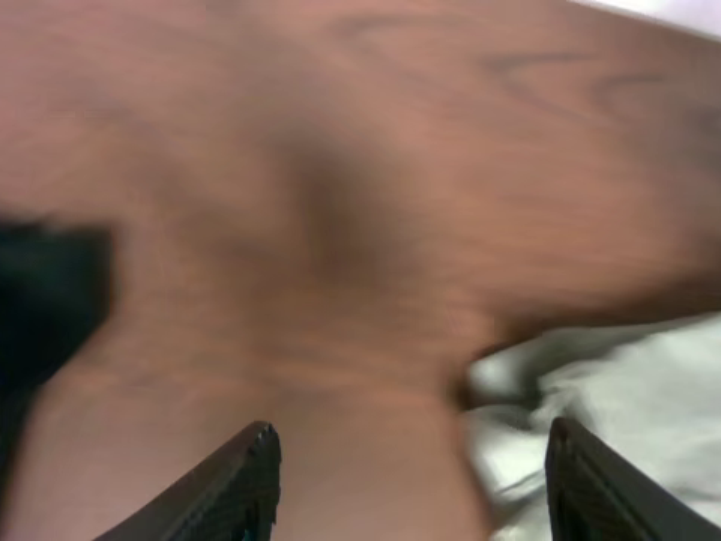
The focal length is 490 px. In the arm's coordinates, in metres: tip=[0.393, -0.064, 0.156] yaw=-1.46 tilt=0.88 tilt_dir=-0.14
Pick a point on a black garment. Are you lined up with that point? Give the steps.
Black garment: at (23, 277)
Going straight down, the gripper lands at: (305, 458)
Gap right in the image ≈ -0.129 m
Gap up in the image ≈ 0.070 m
Image right, in the arm's axes = (cos(yaw), sin(yaw)) = (cos(-1.46), sin(-1.46)) = (0.111, -0.994)
Image up, in the arm's axes = (-sin(yaw), cos(yaw)) = (0.994, 0.111)
Move = gap right * image right + gap up * image up = -0.129 * (0.111, -0.994) + 0.070 * (0.994, 0.111) = (0.055, 0.136) m
New position = tip + move = (0.393, -0.064) + (0.055, 0.136) = (0.448, 0.072) m
Distance to move = sqrt(0.055^2 + 0.136^2) = 0.147 m
Lined up (within 0.02 m)? 0.147 >= 0.02, so no
